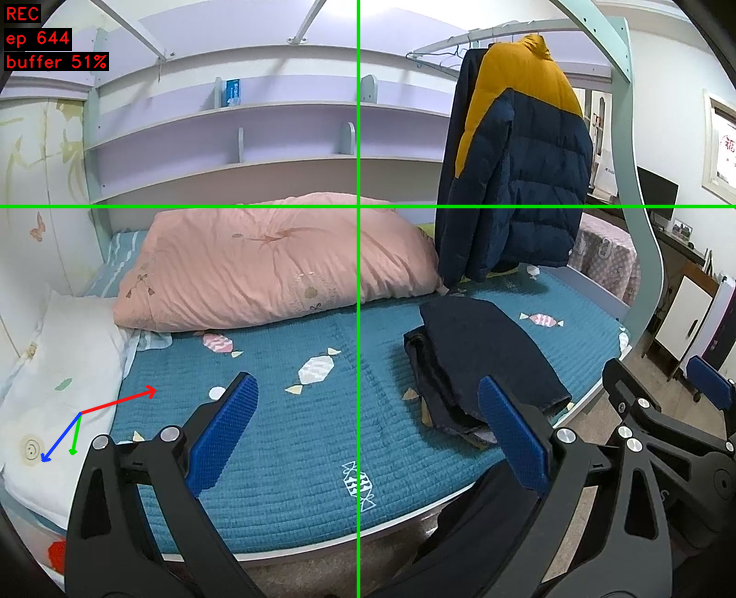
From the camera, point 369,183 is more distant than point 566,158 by 64.8 cm.
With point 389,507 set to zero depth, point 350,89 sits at 63.7 cm.
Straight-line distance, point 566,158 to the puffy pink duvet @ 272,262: 93.3 cm.
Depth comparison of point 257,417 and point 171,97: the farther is point 171,97.
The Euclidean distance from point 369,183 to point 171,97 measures 105.9 cm.
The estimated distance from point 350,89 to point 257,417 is 129.2 cm.
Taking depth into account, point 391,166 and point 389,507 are 132.2 cm apart.
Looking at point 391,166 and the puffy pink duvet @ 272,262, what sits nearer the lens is the puffy pink duvet @ 272,262.
